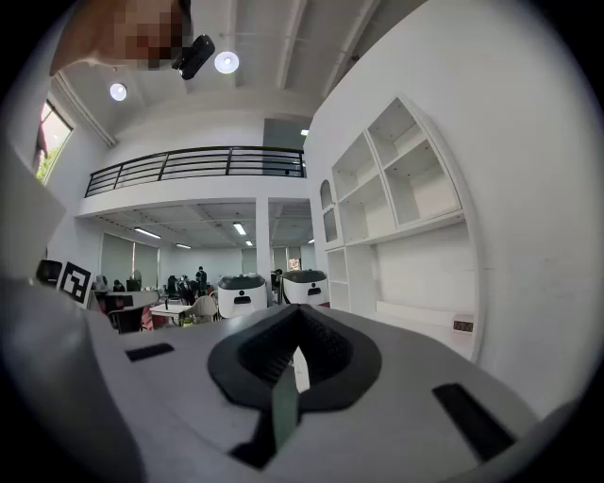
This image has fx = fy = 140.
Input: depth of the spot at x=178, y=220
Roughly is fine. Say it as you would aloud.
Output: Eleven feet
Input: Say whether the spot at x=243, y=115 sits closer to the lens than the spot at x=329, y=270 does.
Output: No
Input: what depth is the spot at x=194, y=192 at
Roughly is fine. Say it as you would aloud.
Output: Seven feet
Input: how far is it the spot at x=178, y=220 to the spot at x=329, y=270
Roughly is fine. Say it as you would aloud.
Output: Fourteen feet
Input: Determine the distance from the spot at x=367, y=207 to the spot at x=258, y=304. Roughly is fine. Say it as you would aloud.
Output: Four feet
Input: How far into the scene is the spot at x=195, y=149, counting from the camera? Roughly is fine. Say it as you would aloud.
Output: Eight feet
